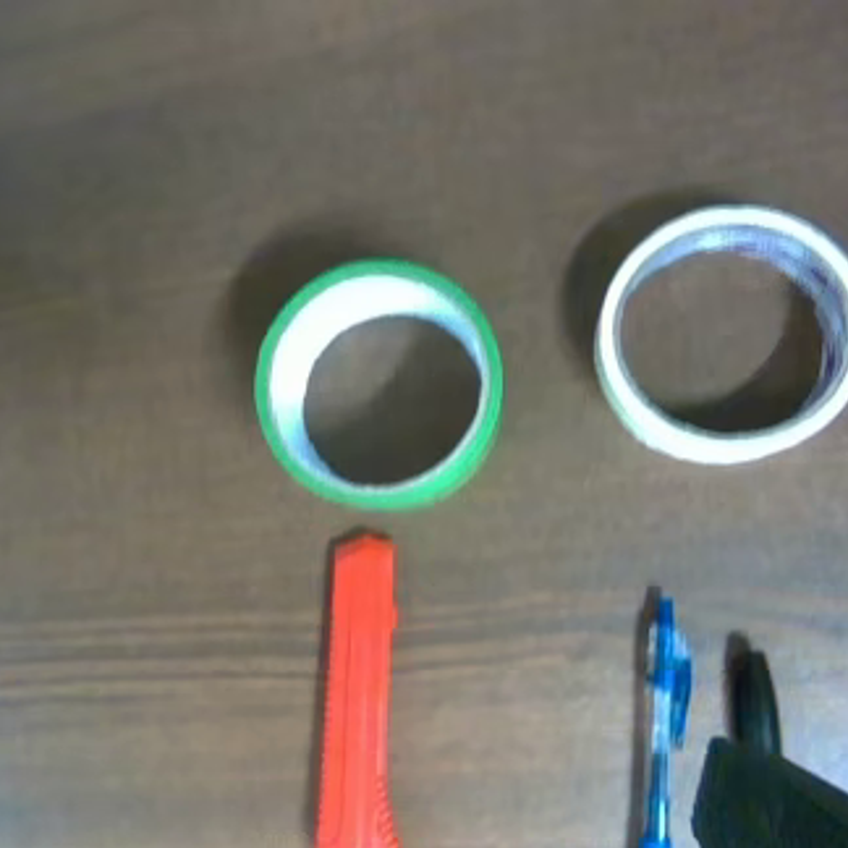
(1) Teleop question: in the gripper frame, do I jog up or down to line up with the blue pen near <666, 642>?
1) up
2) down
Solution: 2
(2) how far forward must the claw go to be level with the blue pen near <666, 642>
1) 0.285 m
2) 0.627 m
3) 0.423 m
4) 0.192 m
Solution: 4
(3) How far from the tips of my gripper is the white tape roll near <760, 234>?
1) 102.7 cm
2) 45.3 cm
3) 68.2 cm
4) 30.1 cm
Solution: 4
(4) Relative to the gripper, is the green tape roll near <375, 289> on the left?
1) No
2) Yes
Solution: 1
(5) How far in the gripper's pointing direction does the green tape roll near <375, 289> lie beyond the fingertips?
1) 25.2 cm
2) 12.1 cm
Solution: 1
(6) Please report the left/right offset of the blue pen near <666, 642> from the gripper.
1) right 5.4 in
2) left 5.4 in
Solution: 1
